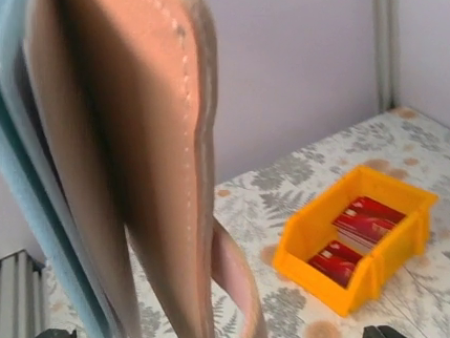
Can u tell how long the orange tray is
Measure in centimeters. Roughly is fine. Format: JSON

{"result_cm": 19}

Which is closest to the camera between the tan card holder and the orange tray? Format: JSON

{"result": "tan card holder"}

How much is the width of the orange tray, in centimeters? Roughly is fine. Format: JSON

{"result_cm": 13}

